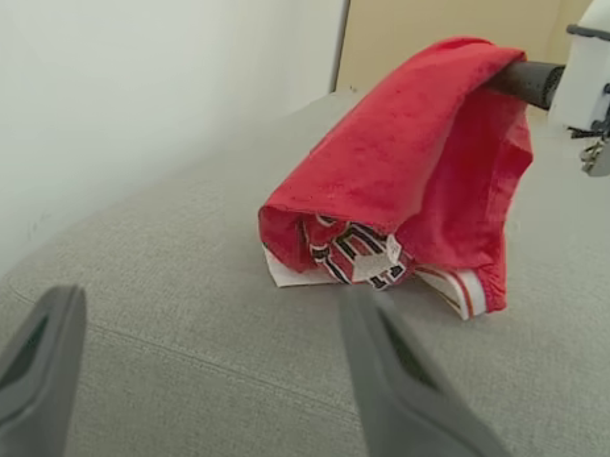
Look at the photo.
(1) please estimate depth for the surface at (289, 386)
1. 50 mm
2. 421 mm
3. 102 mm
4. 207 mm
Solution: 2
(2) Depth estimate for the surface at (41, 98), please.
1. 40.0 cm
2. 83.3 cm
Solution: 2
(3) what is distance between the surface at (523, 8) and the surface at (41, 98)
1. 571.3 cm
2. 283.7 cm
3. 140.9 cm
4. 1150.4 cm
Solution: 3
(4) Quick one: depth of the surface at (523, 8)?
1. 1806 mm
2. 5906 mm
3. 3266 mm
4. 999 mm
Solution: 1
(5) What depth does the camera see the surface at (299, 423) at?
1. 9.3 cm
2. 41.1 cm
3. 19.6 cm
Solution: 2
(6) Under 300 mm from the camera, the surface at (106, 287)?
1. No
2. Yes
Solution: 1
